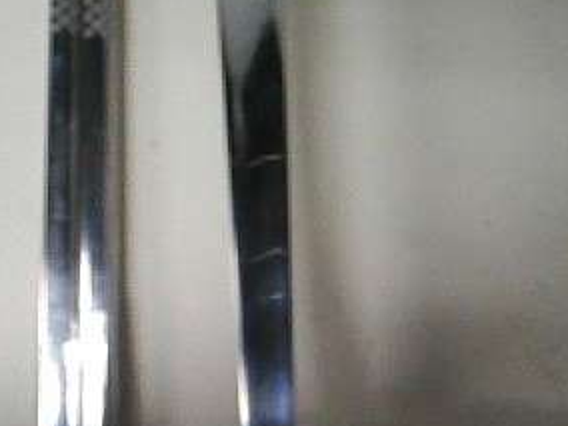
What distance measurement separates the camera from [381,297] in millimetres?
129

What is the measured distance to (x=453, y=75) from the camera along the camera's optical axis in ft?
0.415

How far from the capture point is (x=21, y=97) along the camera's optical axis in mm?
133

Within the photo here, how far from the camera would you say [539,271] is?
0.126m

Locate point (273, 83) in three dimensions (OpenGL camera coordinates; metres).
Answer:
(-0.001, 0.016, -0.125)

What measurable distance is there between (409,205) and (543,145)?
0.018 metres

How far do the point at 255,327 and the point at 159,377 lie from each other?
17 millimetres

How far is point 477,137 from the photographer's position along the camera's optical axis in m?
0.126

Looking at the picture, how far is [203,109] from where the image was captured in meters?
0.130

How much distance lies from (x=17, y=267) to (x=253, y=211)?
34 millimetres

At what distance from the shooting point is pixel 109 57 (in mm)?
130

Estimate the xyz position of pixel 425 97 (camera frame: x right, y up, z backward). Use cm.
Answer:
(1.8, 1.5, -12.7)

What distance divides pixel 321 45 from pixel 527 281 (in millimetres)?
40

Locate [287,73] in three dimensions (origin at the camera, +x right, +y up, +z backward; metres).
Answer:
(0.000, 0.018, -0.127)

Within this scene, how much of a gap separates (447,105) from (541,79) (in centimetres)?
1.2

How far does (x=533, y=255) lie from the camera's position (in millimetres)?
126

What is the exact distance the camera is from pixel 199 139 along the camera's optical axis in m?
0.131

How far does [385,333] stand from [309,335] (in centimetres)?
1.0
